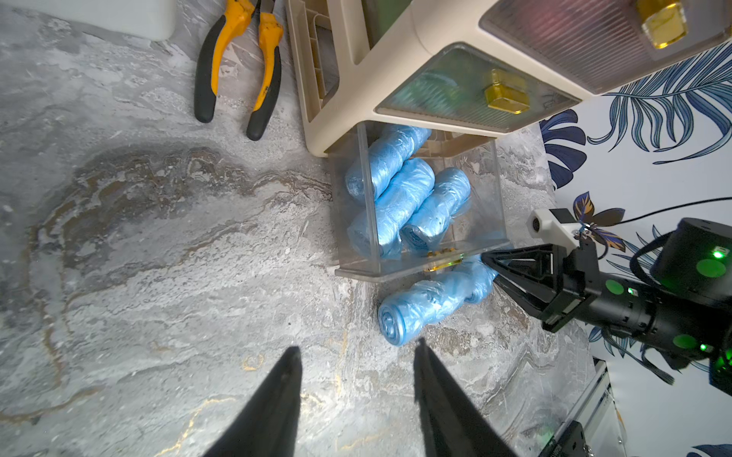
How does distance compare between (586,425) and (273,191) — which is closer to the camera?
(273,191)

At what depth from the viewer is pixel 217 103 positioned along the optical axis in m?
0.201

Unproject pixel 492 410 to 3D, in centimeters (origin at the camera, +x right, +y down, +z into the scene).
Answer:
(16.6, 22.9, 32.4)

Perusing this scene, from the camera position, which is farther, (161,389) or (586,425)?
(586,425)

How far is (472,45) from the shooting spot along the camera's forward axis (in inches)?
4.69

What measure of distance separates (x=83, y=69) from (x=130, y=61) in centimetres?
2.5

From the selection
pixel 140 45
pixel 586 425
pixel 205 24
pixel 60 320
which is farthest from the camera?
pixel 586 425

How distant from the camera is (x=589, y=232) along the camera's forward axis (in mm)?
577

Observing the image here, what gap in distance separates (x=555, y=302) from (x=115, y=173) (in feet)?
1.322

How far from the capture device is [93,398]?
14.0cm

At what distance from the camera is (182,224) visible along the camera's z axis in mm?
175

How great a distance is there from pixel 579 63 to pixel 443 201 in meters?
0.141

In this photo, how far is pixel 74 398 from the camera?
137mm

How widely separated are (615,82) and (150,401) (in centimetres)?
35.3

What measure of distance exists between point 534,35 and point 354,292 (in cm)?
20.9

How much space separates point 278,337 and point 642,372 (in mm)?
741

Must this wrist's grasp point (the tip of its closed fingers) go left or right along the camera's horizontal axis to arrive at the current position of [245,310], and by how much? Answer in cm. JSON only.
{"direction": "left", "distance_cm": 8.5}

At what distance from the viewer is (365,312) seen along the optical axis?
0.801 feet

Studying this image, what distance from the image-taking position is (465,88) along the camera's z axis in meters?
0.161

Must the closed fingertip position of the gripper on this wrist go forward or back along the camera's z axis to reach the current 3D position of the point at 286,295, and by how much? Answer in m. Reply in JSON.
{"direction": "forward", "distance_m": 0.111}

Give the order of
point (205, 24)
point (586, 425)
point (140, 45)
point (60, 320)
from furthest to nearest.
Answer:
point (586, 425)
point (205, 24)
point (140, 45)
point (60, 320)

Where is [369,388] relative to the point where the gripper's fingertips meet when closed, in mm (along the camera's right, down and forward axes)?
(8, 96, 138)

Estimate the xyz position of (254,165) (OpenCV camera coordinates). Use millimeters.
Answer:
(-87, -39, 209)

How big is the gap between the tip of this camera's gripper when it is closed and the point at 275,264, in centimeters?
13.0

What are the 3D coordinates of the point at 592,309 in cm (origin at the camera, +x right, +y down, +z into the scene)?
(24.7, 9.2, 27.3)

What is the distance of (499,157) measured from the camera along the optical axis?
445 millimetres
